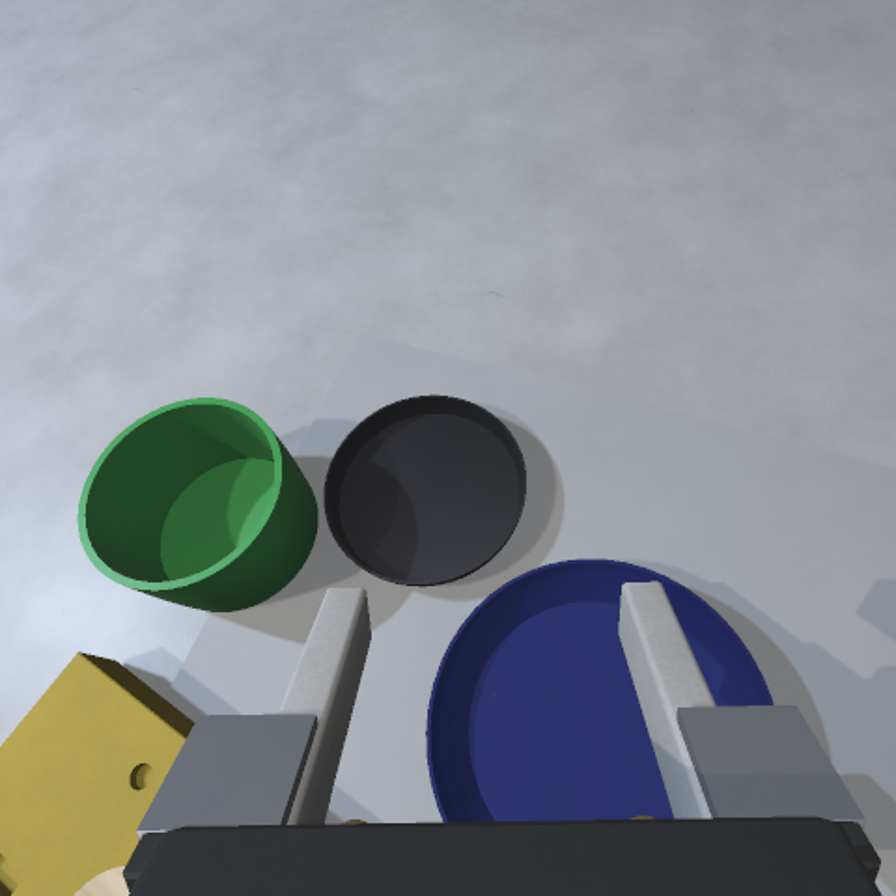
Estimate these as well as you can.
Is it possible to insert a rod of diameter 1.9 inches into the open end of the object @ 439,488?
yep
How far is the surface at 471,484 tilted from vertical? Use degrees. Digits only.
90
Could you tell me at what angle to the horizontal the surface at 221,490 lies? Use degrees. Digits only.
0
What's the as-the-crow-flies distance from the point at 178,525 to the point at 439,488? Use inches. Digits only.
4.8
